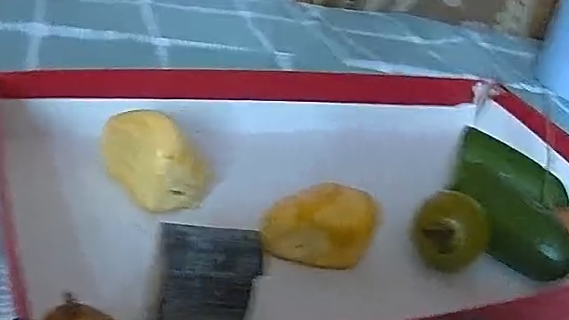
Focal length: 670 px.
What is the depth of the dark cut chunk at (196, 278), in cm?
21.2
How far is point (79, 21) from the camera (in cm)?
49.0
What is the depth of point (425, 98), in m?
0.42
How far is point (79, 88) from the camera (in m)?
0.32
